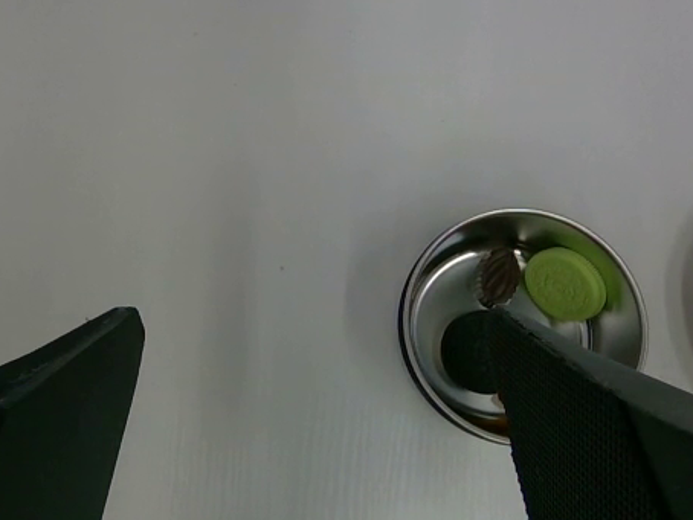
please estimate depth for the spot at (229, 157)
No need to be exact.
~15 inches
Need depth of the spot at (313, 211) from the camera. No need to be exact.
~15 inches
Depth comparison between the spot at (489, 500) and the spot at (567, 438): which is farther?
the spot at (489, 500)
